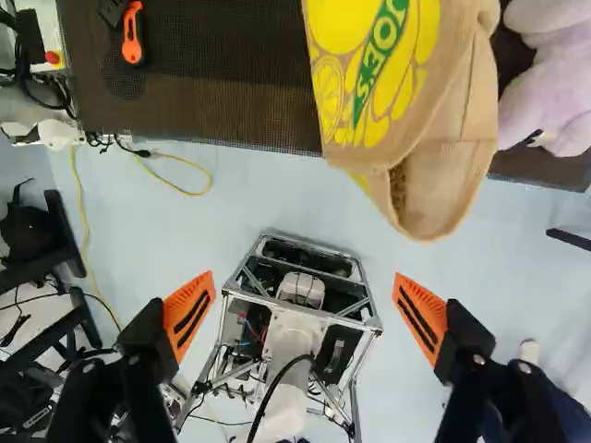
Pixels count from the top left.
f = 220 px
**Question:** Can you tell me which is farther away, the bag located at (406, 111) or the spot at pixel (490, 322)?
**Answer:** the spot at pixel (490, 322)

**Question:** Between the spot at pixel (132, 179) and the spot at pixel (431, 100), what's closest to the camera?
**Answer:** the spot at pixel (431, 100)

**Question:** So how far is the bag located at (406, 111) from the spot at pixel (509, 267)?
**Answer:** 1480 millimetres

